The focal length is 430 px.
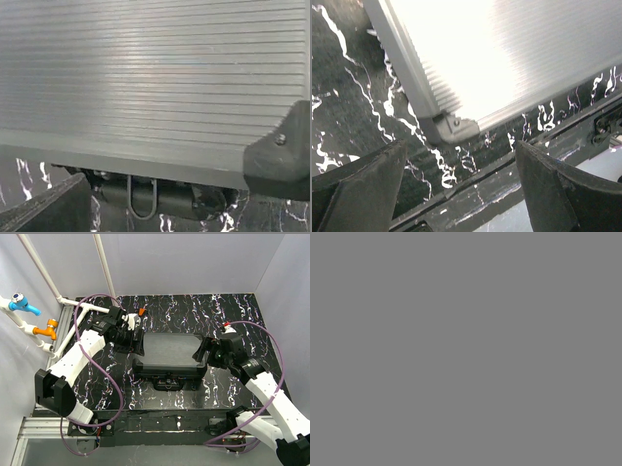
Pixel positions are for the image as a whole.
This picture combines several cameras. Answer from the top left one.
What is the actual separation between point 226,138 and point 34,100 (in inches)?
5.42

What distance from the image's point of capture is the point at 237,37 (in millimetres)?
209

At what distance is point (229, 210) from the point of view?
331 millimetres

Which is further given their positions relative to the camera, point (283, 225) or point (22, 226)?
point (283, 225)

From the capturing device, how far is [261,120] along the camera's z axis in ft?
0.659

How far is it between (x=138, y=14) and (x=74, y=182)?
12.6cm

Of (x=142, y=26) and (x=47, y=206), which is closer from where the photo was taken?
(x=47, y=206)

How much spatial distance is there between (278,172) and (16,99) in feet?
0.606

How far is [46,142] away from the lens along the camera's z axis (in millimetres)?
279

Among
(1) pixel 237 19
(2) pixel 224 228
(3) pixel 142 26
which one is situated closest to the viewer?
(1) pixel 237 19

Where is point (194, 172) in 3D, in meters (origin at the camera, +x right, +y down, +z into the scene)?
(0.021, 0.030, 0.222)

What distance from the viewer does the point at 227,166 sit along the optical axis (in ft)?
0.691

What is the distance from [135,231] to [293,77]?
243 mm

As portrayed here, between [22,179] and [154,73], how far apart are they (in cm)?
27.6

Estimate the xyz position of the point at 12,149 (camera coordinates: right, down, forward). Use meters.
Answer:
(-0.093, 0.023, 0.295)

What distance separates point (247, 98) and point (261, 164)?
0.110ft

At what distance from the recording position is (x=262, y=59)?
20.2 cm

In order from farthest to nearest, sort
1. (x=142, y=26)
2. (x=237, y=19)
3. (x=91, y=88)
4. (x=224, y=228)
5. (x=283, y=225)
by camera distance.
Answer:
(x=224, y=228) > (x=283, y=225) > (x=91, y=88) > (x=142, y=26) > (x=237, y=19)

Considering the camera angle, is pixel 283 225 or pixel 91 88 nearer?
pixel 91 88

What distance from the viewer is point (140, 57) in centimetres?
24.2

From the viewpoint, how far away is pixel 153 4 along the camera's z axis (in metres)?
0.235

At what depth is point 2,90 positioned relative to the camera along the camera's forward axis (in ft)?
1.001

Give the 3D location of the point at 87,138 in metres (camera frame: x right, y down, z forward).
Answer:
(-0.039, 0.014, 0.263)
